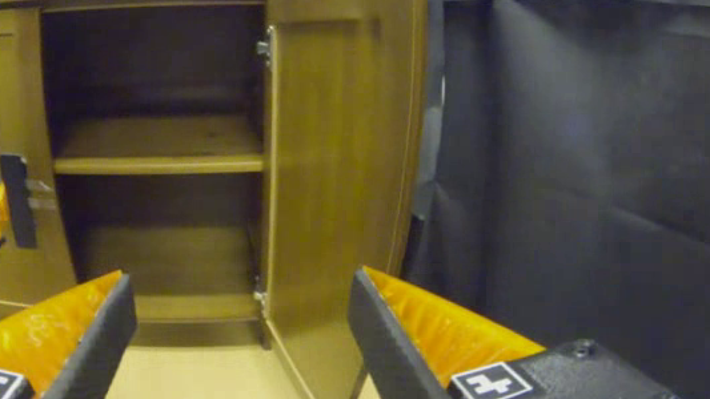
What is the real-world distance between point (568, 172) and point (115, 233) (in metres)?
0.933

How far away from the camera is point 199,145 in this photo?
530 mm

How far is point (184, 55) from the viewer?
2.312 feet

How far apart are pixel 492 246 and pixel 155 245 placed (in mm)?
792

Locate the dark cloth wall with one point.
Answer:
(649,64)

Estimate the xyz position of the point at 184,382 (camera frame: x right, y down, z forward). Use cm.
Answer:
(-23.0, 33.2, 56.0)

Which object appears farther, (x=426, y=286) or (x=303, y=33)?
(x=426, y=286)

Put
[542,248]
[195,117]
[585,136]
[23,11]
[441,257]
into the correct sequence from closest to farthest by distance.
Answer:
[23,11] → [195,117] → [585,136] → [542,248] → [441,257]

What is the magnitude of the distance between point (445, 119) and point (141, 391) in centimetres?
107.1

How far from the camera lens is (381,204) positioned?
287 mm

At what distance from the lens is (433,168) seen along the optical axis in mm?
1294

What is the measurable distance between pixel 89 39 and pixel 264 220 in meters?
0.521

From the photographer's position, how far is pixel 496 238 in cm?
103.5

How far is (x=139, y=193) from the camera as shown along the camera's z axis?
782mm

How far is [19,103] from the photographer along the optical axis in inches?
14.32

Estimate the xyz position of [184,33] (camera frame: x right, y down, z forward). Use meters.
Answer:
(-0.312, -0.350, 0.686)

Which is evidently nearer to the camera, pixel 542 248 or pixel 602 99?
pixel 602 99

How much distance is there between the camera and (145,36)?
66.1 centimetres
